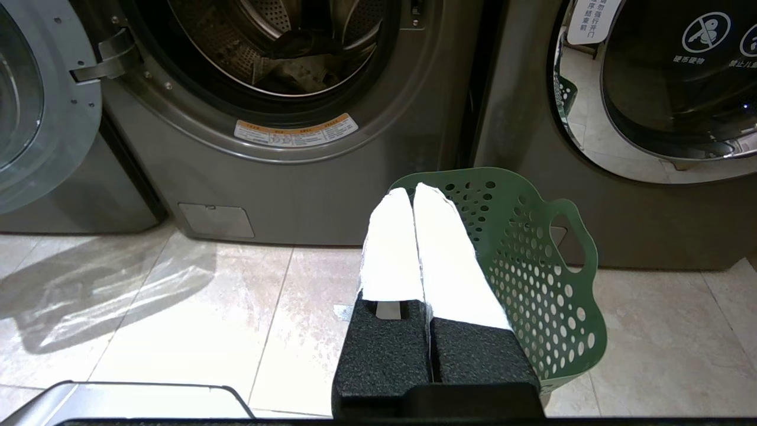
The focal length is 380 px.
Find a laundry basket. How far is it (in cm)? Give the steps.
Pixel: (542, 291)
Opposite edges: (463, 169), (601, 357)
Size in the image = sqrt((601 - 463)^2 + (357 - 169)^2) = 233 px
True size: about 38.0 cm
Depth = focal length * true size / size in the image = 380 * 38.0 / 233 = 62.0 cm
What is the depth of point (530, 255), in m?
0.707
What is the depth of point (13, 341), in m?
0.822
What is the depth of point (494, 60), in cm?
61.3
